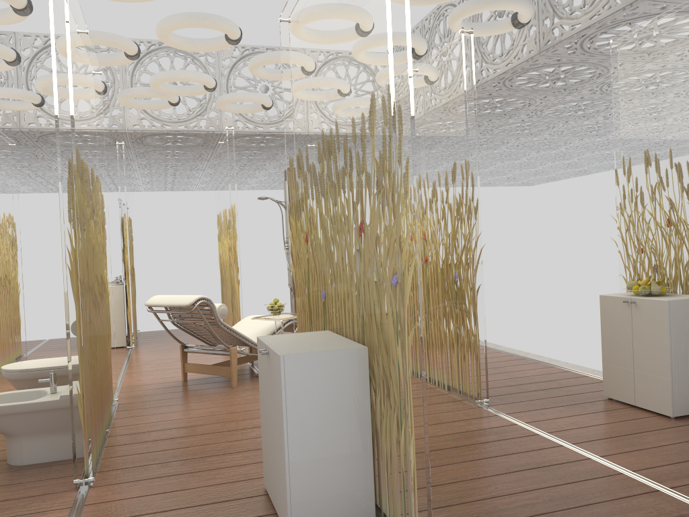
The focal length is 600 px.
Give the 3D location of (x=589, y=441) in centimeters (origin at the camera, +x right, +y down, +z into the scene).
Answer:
(137, 102, 332)

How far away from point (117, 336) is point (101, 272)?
4.09m

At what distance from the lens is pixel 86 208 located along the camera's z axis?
3267mm

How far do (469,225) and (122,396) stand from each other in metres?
3.12

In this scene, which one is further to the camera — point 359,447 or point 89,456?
point 89,456

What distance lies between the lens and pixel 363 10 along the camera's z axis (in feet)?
7.48

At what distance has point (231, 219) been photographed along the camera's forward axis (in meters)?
6.88

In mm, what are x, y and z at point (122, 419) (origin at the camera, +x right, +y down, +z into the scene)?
(-1575, 1137, 4227)

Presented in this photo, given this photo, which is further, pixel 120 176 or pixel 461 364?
pixel 120 176

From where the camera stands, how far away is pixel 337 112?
2671 millimetres

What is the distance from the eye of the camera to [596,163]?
43.8 ft

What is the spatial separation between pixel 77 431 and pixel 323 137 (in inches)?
76.3

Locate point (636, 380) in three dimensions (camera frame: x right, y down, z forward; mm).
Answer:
(1900, 791, 3887)

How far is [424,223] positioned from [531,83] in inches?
100

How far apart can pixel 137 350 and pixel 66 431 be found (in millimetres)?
4107

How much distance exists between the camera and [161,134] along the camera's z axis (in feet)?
26.5

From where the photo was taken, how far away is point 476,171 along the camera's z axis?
4.11 meters

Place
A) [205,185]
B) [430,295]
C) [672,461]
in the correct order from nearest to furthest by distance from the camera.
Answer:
1. [672,461]
2. [430,295]
3. [205,185]

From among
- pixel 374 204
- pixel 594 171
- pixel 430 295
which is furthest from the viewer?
pixel 594 171

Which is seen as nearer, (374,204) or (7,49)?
(374,204)

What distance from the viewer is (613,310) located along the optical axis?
4.05m

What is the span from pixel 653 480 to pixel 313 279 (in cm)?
190

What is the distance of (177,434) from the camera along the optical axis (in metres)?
3.80
